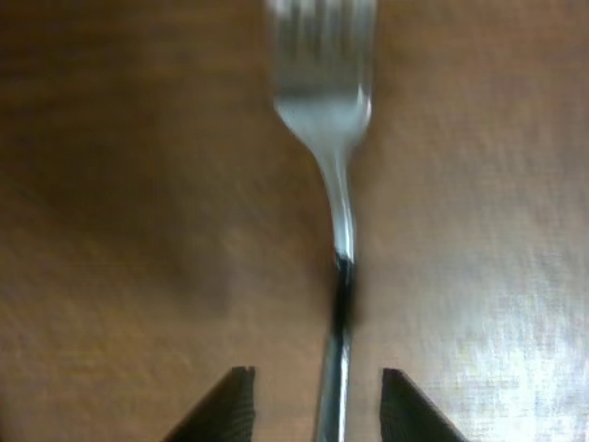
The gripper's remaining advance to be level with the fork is 2.6 cm.
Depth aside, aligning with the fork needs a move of 0.2 cm to the right and 7.3 cm up.
